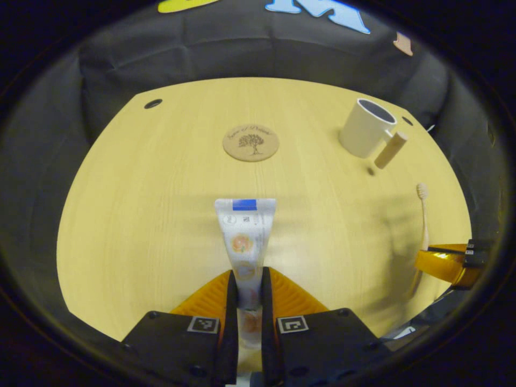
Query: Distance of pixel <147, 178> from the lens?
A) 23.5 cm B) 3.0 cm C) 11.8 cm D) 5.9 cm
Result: A
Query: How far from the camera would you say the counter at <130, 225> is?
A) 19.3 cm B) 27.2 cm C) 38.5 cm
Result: A
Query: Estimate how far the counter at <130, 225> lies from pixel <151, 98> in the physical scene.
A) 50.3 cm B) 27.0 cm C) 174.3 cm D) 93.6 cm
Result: A
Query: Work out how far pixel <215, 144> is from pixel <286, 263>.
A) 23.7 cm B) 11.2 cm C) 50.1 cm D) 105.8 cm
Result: A
